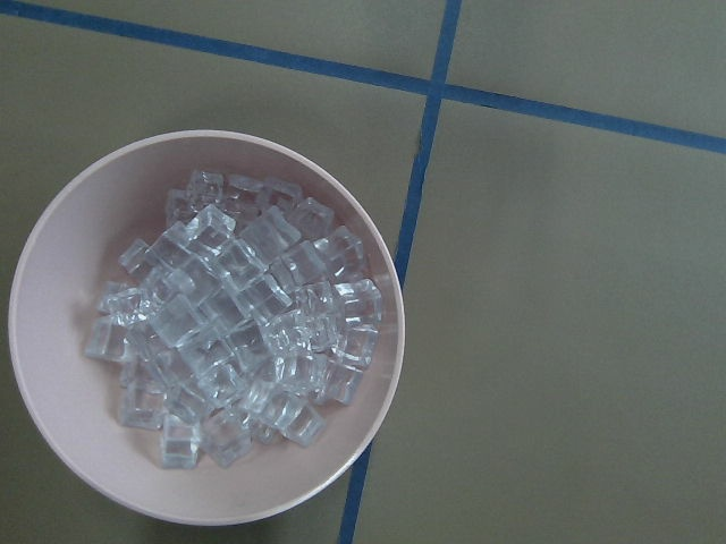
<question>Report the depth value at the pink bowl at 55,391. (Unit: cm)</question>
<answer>Depth: 28.5 centimetres.</answer>
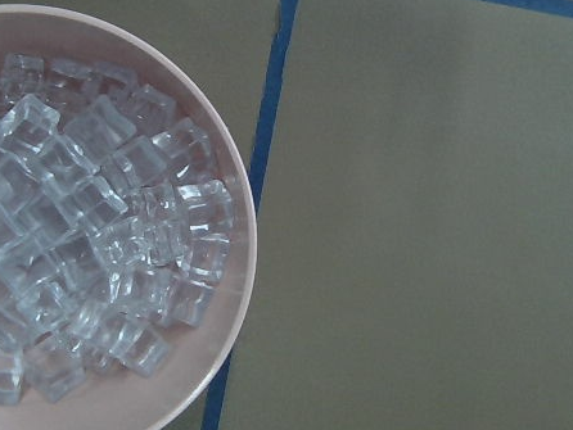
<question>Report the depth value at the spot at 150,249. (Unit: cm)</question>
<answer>Depth: 29.7 centimetres.</answer>
